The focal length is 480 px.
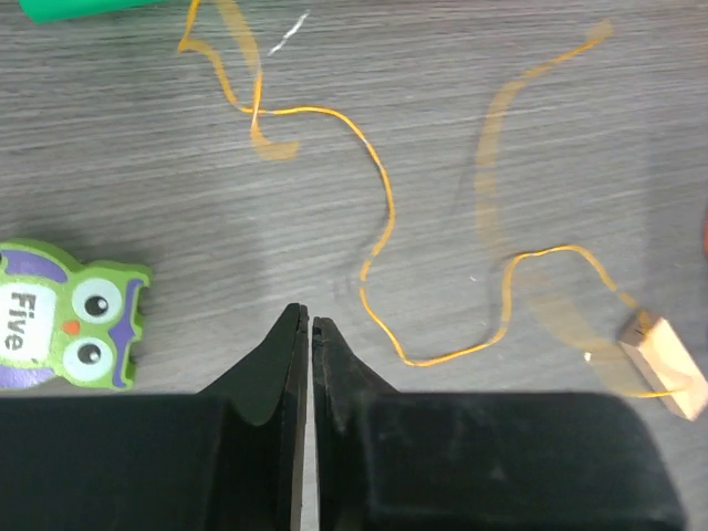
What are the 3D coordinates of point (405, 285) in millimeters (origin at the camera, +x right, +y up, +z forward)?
(25, -10, 239)

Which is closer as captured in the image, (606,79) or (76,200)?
(76,200)

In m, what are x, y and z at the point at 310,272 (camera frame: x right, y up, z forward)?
(-0.021, -0.003, 0.220)

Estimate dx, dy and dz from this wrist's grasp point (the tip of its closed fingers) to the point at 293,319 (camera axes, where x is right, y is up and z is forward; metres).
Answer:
(-0.003, 0.003, -0.010)

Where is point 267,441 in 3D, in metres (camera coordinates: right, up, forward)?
(-0.011, -0.023, 0.061)

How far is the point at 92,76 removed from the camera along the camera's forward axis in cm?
17.5

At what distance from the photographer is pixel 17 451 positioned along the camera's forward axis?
0.030 metres

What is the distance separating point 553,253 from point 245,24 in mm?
194

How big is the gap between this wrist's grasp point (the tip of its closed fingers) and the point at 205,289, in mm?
75

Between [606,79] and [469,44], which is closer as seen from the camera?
[469,44]

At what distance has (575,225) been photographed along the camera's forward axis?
0.271 meters

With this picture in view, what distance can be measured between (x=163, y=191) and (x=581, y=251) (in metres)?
0.223

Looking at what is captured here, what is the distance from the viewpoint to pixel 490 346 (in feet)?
0.866

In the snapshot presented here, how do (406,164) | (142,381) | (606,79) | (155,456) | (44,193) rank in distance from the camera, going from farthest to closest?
(606,79) → (406,164) → (142,381) → (44,193) → (155,456)

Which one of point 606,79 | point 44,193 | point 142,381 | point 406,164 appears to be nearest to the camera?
point 44,193

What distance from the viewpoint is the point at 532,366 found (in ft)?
0.908

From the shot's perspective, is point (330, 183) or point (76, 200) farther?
point (330, 183)

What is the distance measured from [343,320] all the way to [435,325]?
5.1cm

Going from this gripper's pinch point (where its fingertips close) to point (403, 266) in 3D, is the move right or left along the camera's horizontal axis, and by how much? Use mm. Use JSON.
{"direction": "right", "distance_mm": 38}

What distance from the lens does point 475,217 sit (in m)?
0.247

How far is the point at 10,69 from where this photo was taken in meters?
0.165

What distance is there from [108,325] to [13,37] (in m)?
0.111

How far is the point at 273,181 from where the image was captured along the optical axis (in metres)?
0.207

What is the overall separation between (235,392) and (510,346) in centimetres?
21.6

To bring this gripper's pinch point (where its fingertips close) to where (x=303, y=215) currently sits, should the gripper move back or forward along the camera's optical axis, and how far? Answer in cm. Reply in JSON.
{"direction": "forward", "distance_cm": 6.6}

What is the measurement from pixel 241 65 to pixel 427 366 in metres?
0.169

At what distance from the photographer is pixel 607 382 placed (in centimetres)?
30.0
